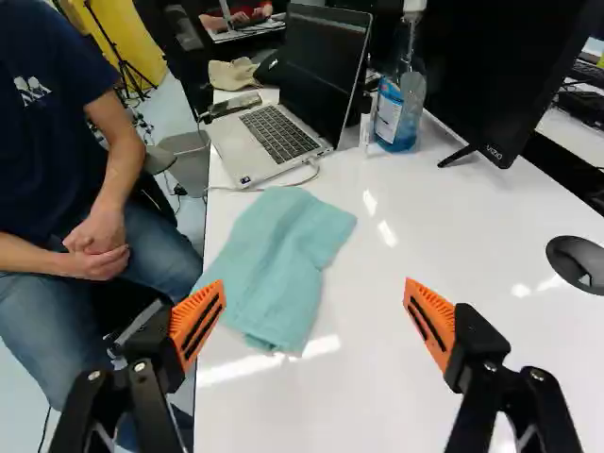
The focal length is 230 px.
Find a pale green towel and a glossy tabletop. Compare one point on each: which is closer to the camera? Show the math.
Pale green towel: at (283, 258), depth ≈ 32.2 cm
Glossy tabletop: at (395, 377), depth ≈ 22.8 cm
Depths: 22.8 < 32.2
Answer: glossy tabletop
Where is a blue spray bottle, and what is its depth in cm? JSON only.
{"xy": [401, 109], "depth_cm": 39.9}
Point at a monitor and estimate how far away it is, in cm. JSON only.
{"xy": [501, 76], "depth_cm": 30.7}
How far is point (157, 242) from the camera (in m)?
0.617
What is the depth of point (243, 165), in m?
0.476
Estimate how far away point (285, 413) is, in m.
0.219
